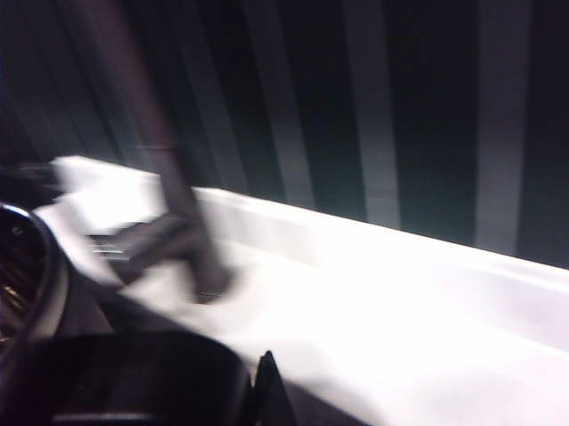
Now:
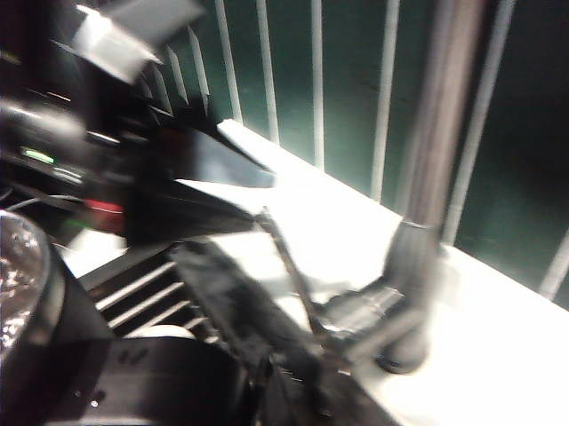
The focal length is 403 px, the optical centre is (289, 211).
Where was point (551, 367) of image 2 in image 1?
[331, 268]
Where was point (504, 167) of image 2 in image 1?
[248, 114]
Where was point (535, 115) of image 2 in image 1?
[246, 66]
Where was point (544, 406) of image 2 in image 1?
[327, 298]
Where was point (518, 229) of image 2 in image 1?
[275, 161]
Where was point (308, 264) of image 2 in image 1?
hidden
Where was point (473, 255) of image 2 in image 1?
[263, 199]
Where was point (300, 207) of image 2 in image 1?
[136, 206]
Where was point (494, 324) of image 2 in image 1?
[289, 249]
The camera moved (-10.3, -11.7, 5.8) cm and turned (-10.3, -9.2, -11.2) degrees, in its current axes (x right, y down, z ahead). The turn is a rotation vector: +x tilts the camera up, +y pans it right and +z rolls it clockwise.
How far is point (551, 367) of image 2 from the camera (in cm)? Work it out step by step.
In image 1: (331, 268)
Lens distortion: small
Without the rotation = (331, 268) rotated by (10.3, 9.2, 11.2) degrees = (392, 210)
Parallax in x = 392 - 551 = -159 px
Pixels from centre = 392 - 289 = 103 px
Depth = (focal length * move right - pixels from centre * move ahead) / parallax = (403 * (-10.3) - 103 * 5.8) / (-159) = (-4150.9 - 597.4) / (-159) = -4748.3 / (-159) = 29.9 cm
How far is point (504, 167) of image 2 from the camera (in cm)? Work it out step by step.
In image 1: (248, 114)
Lens distortion: small
Without the rotation = (248, 114) rotated by (10.3, 9.2, 11.2) degrees = (340, 33)
Parallax in x = 340 - 504 = -164 px
Pixels from centre = 340 - 289 = 51 px
Depth = (focal length * move right - pixels from centre * move ahead) / parallax = (403 * (-10.3) - 51 * 5.8) / (-164) = (-4150.9 - 295.8) / (-164) = -4446.7 / (-164) = 27.1 cm
